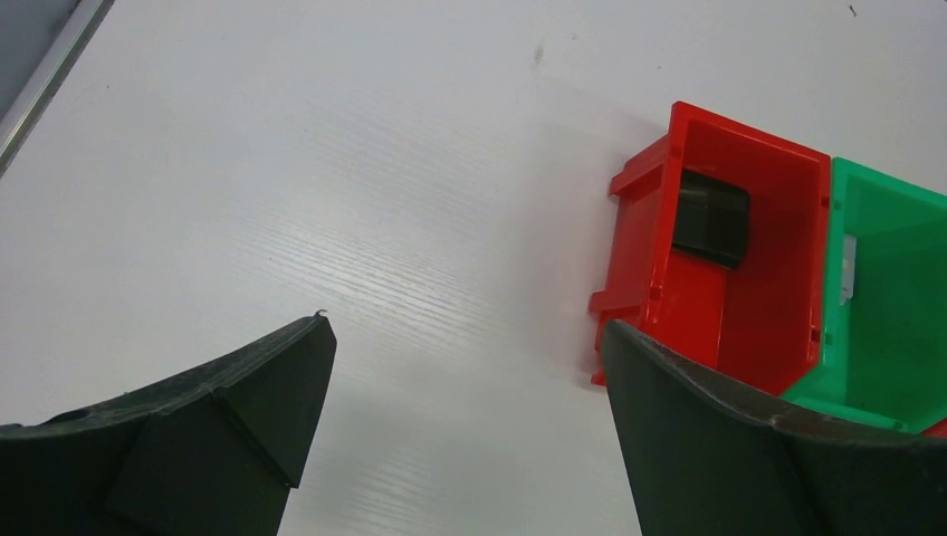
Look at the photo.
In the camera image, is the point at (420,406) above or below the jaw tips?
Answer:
below
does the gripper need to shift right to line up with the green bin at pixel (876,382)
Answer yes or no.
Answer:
yes
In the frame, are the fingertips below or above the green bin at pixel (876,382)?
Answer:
above
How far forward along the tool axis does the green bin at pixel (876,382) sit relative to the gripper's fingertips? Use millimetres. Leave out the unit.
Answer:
86
